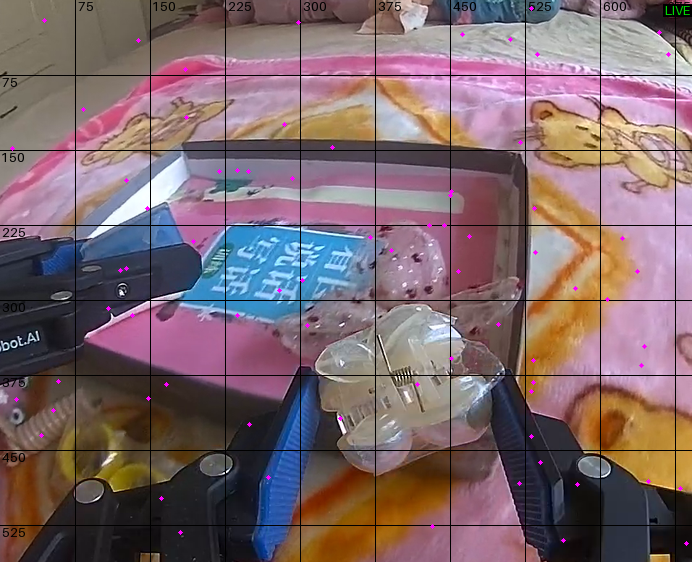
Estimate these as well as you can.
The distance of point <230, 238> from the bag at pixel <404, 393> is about 229 mm.
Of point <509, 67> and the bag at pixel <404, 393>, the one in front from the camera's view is the bag at pixel <404, 393>.
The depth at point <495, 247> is 269 mm.
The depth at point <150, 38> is 2356 mm.
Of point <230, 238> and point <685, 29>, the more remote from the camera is point <685, 29>.
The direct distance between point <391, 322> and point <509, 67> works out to 594 mm.
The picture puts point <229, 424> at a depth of 193 mm.
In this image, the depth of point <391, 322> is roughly 119 mm.
